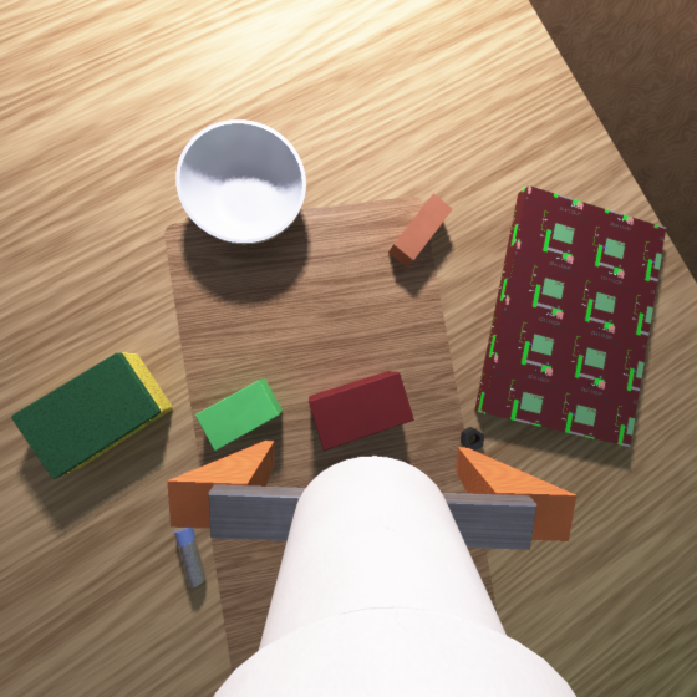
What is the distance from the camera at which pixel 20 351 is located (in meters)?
0.280

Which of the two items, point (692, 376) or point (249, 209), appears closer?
point (249, 209)

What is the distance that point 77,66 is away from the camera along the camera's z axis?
297mm

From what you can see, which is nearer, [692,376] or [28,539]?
[28,539]

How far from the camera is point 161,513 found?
0.286 metres

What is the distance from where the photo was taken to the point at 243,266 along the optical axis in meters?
0.303

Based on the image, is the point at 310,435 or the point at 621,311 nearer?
the point at 310,435

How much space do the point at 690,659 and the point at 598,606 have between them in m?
0.122

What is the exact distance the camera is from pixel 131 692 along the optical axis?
0.907 ft

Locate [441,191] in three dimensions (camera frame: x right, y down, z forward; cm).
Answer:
(9.7, -16.5, 33.0)

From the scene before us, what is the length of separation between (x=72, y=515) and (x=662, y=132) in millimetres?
776

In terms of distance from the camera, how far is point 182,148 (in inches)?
11.96

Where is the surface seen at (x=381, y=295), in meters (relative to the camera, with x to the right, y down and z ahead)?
(0.033, -0.053, 0.316)

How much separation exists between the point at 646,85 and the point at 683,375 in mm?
355

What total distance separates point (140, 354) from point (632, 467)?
0.516 meters

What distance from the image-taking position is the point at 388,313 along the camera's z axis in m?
0.316

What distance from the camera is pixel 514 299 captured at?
316 millimetres
